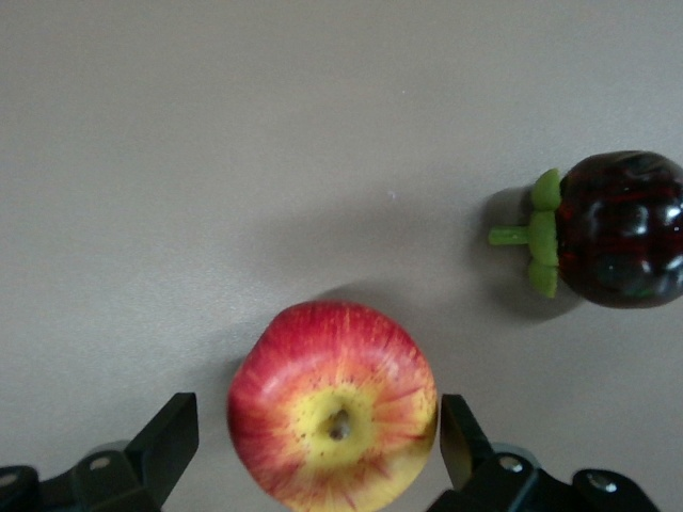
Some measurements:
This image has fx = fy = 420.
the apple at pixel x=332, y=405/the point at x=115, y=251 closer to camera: the apple at pixel x=332, y=405
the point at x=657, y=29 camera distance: 19.8 centimetres
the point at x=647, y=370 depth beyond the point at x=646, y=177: 4.8 centimetres
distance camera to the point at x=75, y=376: 18.8 centimetres
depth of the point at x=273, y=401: 12.8 centimetres
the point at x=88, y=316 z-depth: 18.9 centimetres
